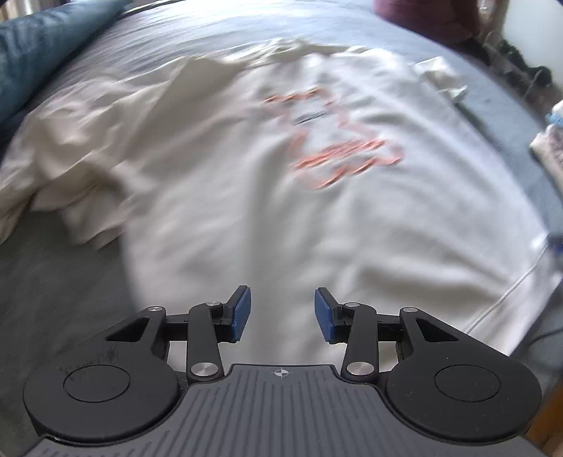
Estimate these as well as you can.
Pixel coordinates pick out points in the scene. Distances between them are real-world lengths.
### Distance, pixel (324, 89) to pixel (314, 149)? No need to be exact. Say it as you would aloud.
one hundred forty-eight millimetres

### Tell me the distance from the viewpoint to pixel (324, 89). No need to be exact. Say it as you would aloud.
three hundred sixty-two millimetres

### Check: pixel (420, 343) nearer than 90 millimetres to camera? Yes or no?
yes

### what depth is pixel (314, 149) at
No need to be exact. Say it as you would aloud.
two hundred ninety-two millimetres

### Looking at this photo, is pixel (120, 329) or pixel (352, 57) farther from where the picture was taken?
pixel (352, 57)

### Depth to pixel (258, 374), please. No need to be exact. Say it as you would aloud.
sixty-one millimetres

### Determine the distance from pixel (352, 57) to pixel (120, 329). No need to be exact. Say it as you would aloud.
five hundred sixty-nine millimetres

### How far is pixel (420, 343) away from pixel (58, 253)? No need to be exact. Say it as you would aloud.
three hundred thirty-six millimetres

